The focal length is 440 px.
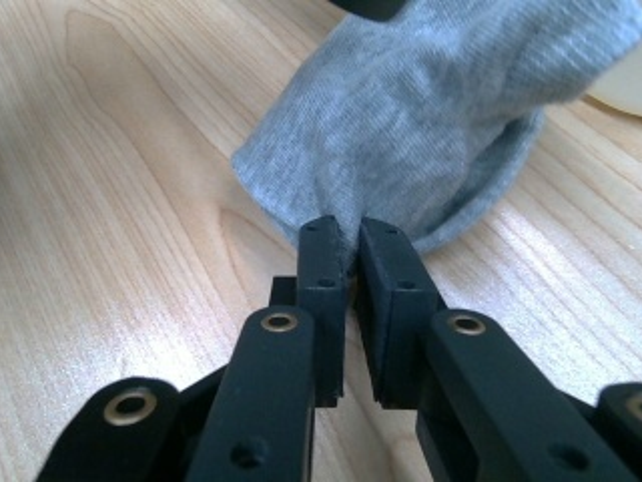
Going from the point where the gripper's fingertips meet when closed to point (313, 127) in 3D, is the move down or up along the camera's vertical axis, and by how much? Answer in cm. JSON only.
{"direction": "up", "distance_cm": 2.8}

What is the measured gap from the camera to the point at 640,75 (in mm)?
115

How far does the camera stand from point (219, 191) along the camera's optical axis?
0.424 feet

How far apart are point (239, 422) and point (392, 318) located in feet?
0.102

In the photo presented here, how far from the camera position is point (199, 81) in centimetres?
15.1

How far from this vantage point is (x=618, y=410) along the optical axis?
0.053 m

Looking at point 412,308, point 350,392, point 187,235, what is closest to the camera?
point 412,308

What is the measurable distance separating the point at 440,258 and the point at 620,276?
0.043 m

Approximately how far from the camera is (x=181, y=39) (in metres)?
0.162

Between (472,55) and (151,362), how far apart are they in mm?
98

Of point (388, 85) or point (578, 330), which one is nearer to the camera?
point (388, 85)

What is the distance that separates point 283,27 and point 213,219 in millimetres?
82

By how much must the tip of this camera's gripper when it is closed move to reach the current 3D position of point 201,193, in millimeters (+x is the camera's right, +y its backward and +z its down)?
(-42, -17, -21)

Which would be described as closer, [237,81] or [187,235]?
[187,235]

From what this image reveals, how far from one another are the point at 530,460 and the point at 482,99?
5.6 centimetres

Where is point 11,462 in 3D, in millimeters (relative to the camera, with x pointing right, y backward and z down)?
(-74, -102, 53)

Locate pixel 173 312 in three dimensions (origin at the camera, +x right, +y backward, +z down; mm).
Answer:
(-39, -114, 19)

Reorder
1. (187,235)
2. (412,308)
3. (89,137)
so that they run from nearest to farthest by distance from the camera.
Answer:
(412,308) → (187,235) → (89,137)

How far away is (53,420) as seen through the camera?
105 millimetres

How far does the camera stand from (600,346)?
99 mm

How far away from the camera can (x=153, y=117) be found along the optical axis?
5.74 inches

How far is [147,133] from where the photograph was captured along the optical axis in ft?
0.469

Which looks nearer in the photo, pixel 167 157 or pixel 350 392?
pixel 350 392

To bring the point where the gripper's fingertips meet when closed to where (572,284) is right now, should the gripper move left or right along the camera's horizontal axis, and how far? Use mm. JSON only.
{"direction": "right", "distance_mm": 54}

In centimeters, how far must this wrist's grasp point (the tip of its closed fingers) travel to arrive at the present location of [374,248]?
3.3

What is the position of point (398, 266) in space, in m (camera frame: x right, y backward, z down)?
(0.013, -0.075, 0.004)
